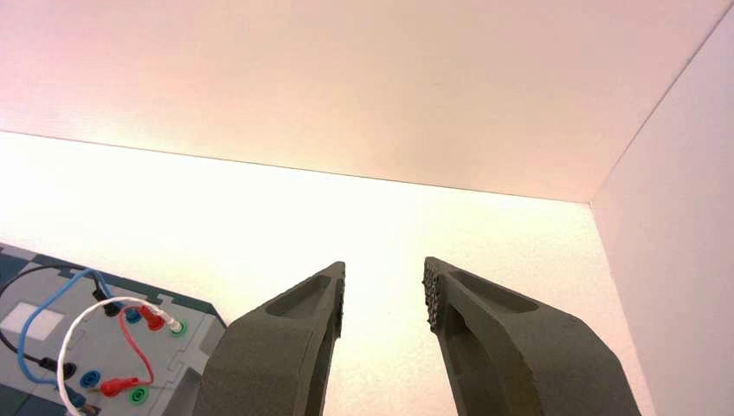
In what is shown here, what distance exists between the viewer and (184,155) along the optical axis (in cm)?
59.3

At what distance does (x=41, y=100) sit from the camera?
21.92 inches

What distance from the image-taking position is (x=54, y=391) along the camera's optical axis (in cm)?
29.5

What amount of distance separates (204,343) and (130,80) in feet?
1.275

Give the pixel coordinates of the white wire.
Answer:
[62, 354]

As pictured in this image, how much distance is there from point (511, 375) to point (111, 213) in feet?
1.930

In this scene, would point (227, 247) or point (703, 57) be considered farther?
point (227, 247)

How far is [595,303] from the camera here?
0.444 metres

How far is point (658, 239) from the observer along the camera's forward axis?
0.400 meters

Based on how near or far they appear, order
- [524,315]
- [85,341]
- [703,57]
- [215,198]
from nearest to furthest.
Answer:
[524,315]
[85,341]
[703,57]
[215,198]

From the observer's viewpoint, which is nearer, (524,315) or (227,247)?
(524,315)

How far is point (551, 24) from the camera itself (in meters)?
0.366

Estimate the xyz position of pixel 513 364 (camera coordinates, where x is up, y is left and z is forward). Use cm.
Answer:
(-3.2, -3.0, 7.4)

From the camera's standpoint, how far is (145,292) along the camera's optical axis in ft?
1.153

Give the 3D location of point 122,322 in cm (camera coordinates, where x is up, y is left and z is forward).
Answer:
(-10.5, 21.9, 33.0)

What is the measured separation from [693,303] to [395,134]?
0.365m

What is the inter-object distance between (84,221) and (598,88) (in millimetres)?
675

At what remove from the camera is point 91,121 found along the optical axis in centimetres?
57.4
